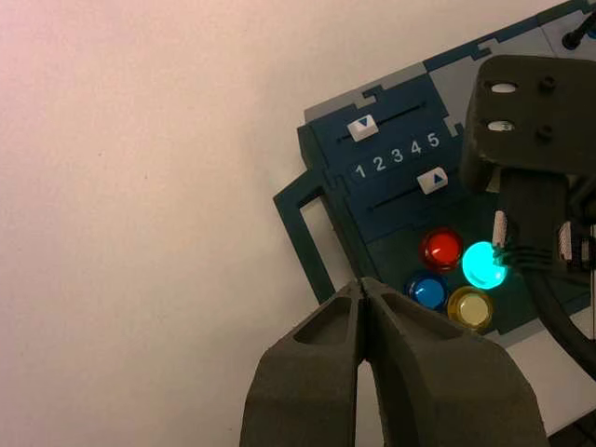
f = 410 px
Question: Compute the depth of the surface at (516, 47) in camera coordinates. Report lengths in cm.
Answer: 29.8 centimetres

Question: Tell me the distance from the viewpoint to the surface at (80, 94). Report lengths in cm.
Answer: 40.6 centimetres

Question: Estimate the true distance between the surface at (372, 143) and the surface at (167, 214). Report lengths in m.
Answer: 0.205 metres

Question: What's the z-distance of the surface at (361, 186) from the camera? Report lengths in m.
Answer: 0.292 metres

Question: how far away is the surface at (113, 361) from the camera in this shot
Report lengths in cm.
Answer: 37.5 centimetres

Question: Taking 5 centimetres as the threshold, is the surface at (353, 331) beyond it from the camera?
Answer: yes

